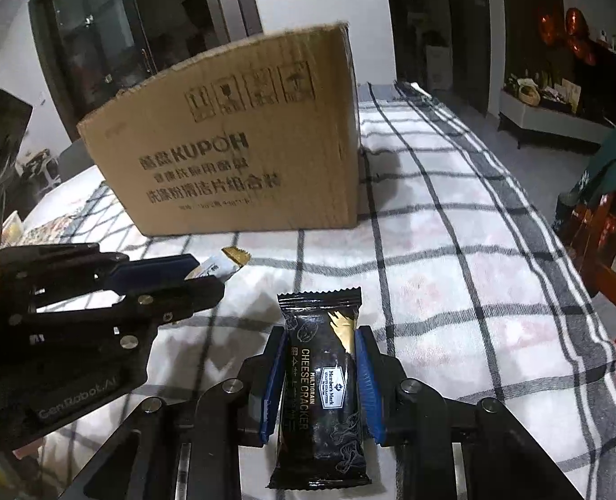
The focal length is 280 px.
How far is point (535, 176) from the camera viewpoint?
1309 mm

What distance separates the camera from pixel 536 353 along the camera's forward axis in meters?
0.113

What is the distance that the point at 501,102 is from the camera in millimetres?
1613

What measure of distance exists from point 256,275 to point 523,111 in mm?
2186

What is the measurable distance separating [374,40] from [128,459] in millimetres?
1437

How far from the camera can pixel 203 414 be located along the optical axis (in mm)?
64

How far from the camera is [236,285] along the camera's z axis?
20.0 cm

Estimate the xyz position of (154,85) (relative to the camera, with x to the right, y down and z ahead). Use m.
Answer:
(-0.101, -0.108, 0.137)

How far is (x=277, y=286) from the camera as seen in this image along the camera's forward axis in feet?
0.626

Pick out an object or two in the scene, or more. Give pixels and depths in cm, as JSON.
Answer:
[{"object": "black cheese cracker packet", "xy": [321, 381], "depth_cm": 10.7}]

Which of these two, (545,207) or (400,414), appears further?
(545,207)

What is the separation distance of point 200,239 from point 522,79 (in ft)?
7.735

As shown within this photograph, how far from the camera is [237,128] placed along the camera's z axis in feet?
0.524

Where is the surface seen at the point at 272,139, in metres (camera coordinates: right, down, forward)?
(-0.022, -0.069, 0.163)

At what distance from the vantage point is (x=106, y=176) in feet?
0.676

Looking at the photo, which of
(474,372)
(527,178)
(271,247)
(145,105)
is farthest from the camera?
(527,178)

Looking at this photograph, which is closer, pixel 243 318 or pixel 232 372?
pixel 232 372

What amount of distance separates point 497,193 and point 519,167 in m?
1.784
